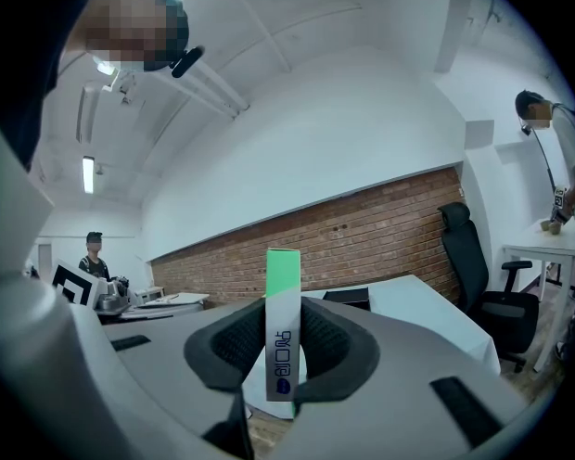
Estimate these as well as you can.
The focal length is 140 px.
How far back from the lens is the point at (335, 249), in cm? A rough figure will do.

It's about 104 centimetres away.

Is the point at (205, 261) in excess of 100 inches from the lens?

no

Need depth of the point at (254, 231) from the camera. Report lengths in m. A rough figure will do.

1.33 metres, roughly.

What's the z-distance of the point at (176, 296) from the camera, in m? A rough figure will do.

Its depth is about 1.49 metres.

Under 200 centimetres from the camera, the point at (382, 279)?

yes

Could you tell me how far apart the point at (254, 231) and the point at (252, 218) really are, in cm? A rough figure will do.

Around 19 centimetres, point to point.

